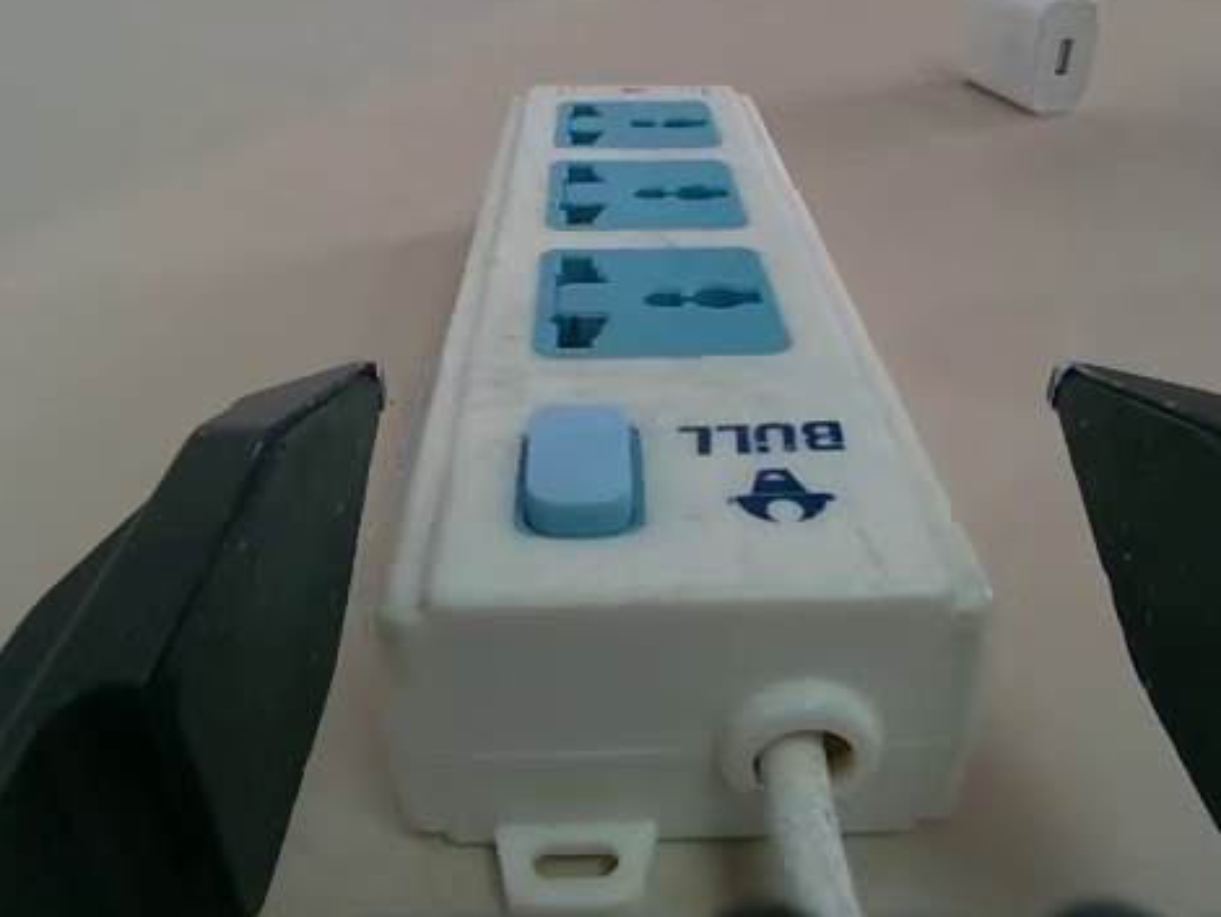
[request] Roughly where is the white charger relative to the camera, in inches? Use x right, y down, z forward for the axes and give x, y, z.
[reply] (4.8, -3.4, 12.1)
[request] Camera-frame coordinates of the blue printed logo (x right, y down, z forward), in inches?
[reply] (0.6, 0.6, 3.9)
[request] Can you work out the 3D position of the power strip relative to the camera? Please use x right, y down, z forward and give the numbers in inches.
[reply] (0.2, 0.8, 3.6)
